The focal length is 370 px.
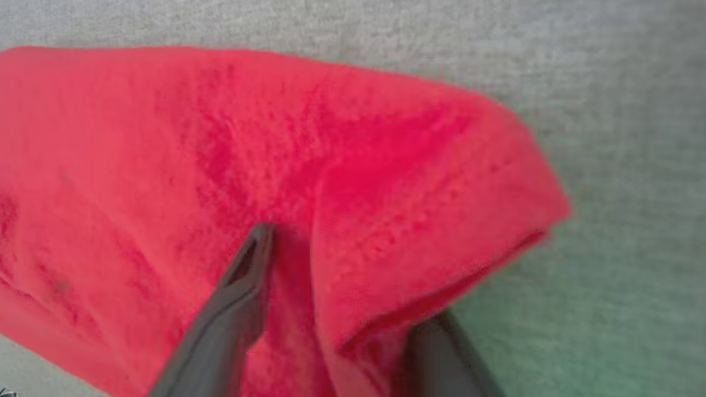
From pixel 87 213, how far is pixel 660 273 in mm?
180

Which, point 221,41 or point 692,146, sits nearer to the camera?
point 692,146

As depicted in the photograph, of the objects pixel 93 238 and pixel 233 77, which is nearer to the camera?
pixel 233 77

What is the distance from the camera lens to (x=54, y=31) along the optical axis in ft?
0.478

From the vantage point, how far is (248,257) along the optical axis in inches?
3.64

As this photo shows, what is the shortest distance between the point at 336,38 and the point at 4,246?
179 millimetres

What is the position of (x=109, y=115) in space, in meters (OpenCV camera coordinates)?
(-0.085, -0.029, 0.122)

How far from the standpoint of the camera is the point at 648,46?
76mm

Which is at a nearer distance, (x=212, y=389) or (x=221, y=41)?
(x=212, y=389)

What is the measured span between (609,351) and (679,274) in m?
0.021

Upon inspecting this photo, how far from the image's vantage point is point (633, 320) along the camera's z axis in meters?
0.080

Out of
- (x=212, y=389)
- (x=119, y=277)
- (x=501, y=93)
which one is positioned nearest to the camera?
(x=212, y=389)

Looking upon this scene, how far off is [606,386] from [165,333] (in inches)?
5.03

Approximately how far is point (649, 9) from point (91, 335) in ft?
0.649

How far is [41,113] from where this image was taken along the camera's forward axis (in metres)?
0.137

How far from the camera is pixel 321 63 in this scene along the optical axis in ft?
0.310

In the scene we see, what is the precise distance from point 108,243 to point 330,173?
100mm

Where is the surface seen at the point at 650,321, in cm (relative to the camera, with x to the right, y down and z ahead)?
(6.1, 2.5, 7.9)

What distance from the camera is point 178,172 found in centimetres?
11.6

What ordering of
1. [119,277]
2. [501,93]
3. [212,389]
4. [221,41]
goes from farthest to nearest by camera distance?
[119,277], [221,41], [501,93], [212,389]

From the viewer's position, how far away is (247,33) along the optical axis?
4.23 inches

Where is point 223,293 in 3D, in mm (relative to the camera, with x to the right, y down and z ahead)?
(-30, 21, 81)

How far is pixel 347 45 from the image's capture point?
0.317 ft
